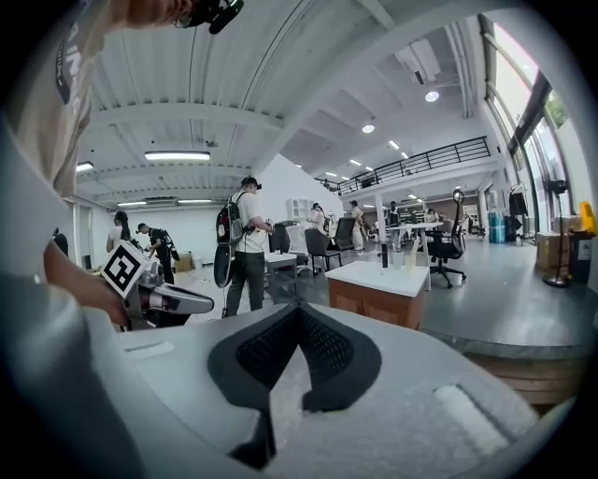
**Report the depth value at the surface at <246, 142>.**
Approximately 89.3 inches.

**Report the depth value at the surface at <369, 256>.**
Approximately 130.0 inches.

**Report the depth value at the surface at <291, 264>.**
Approximately 69.2 inches.

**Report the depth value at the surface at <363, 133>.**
Approximately 210.5 inches.

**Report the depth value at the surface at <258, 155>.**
Approximately 107.3 inches.

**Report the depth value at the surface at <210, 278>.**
Approximately 137.0 inches.

